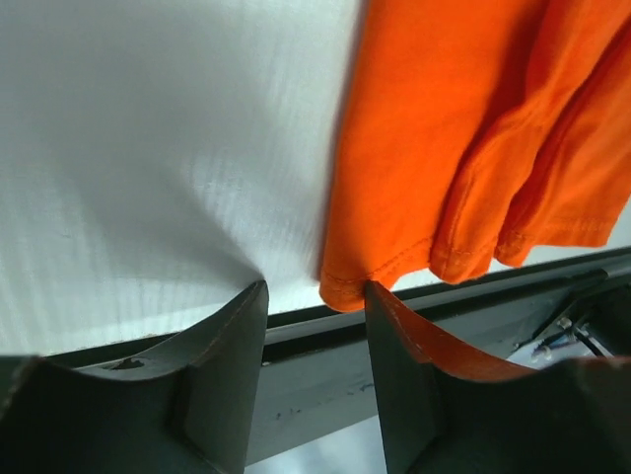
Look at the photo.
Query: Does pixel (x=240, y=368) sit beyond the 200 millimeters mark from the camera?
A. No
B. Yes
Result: A
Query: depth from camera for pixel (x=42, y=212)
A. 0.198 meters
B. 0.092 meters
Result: B
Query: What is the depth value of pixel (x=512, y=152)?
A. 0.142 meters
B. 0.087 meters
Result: A
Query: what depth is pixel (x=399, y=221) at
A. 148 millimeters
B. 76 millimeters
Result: A
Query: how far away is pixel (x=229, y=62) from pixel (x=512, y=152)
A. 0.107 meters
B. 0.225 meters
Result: A
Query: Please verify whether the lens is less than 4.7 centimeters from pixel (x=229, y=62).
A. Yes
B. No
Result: B
